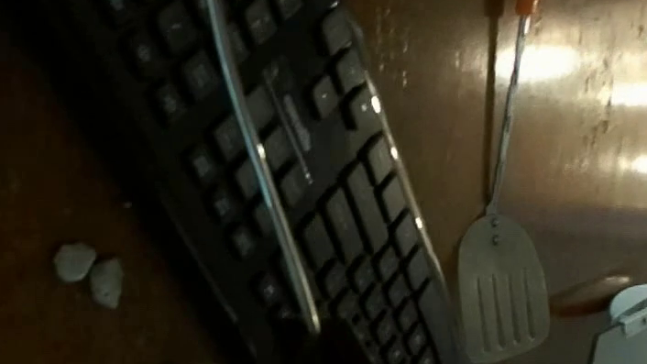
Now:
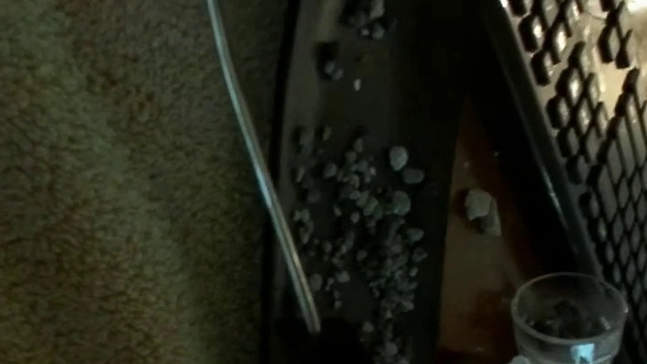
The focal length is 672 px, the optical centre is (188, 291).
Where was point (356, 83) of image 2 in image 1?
out of view
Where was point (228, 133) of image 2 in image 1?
out of view
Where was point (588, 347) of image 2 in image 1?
out of view
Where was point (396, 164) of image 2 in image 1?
out of view
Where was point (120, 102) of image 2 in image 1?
out of view
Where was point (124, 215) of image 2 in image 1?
out of view
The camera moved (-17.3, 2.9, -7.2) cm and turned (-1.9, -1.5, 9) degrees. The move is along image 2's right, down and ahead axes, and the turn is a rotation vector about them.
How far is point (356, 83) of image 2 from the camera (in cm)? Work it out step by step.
In image 1: out of view, so can't triangulate
Depth ≈ 23.9 cm
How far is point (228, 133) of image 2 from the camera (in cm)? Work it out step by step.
In image 1: out of view, so can't triangulate
Depth ≈ 21.4 cm
